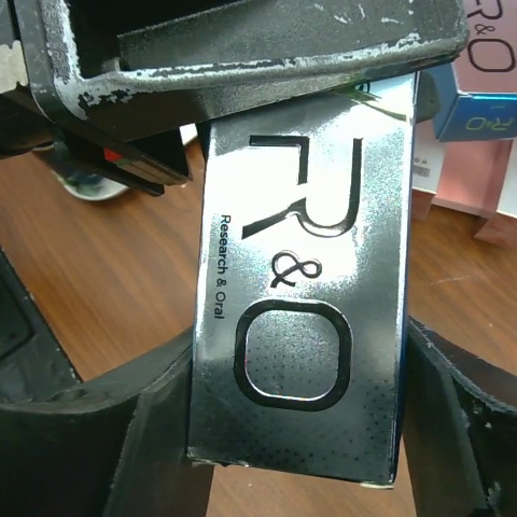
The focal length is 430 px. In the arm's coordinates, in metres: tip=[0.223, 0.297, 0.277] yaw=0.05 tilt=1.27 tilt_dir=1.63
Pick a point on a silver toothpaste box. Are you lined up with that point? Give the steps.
Silver toothpaste box: pixel (305, 270)
Spot straight below the gripper: (309, 316)
Error right in the picture ≈ 0.002 m
Error up in the picture ≈ -0.006 m (as if seen from straight overhead; perspective puts the point's pixel above the landing spot)
Picture right, in the arm's axes = (cos(yaw), sin(yaw)) = (cos(0.05), sin(0.05)) = (0.999, 0.050)
Picture up, in the arm's axes = (-sin(yaw), cos(yaw)) = (-0.050, 0.999)
Move = error right × picture right + error up × picture up = 0.002 × (0.999, 0.050) + (-0.006) × (-0.050, 0.999) = (0.002, -0.006) m
Goal = tip + move = (0.223, 0.297) + (0.002, -0.006) = (0.225, 0.291) m
Length of the move = √(0.002² + (-0.006)²) = 0.006 m
Lined up (within 0.02 m)? 0.006 < 0.02, so yes
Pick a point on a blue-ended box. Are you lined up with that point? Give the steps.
Blue-ended box: pixel (490, 117)
Spot straight below the gripper: (309, 316)
Error right in the picture ≈ 0.097 m
Error up in the picture ≈ 0.121 m
Picture right, in the arm's axes = (cos(yaw), sin(yaw)) = (cos(0.05), sin(0.05)) = (0.999, 0.050)
Picture up, in the arm's axes = (-sin(yaw), cos(yaw)) = (-0.050, 0.999)
Move = error right × picture right + error up × picture up = 0.097 × (0.999, 0.050) + 0.121 × (-0.050, 0.999) = (0.091, 0.126) m
Goal = tip + move = (0.223, 0.297) + (0.091, 0.126) = (0.314, 0.423) m
Length of the move = √(0.091² + 0.126²) = 0.155 m
Lined up (within 0.02 m)? 0.155 ≥ 0.02, so no
